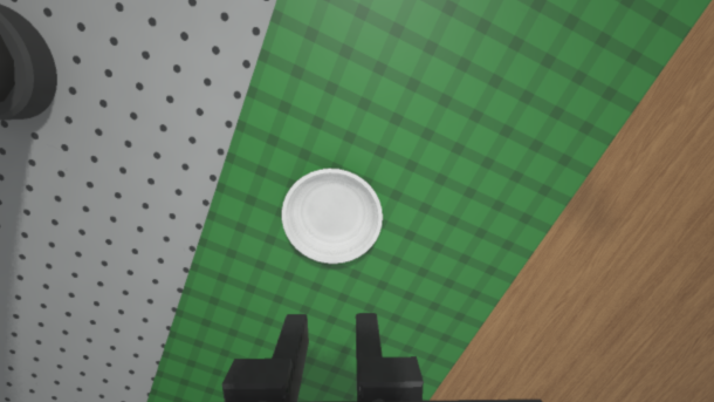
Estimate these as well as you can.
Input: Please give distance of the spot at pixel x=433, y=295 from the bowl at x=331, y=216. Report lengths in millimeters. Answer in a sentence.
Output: distance from the spot at pixel x=433, y=295 to the bowl at x=331, y=216 is roughly 135mm
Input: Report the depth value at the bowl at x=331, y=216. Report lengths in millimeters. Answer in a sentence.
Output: From the viewpoint of this photo, the bowl at x=331, y=216 is 280mm away.
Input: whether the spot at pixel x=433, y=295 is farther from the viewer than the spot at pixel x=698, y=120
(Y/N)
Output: N
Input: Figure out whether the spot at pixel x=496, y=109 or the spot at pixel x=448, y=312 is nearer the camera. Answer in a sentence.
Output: In the depth comparison of the spot at pixel x=448, y=312 and the spot at pixel x=496, y=109, the closer one is the spot at pixel x=496, y=109.
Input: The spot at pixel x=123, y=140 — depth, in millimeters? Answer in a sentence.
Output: The z-distance from the camera to the spot at pixel x=123, y=140 is 265mm.
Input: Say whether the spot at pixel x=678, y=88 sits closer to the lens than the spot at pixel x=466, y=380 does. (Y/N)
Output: Y
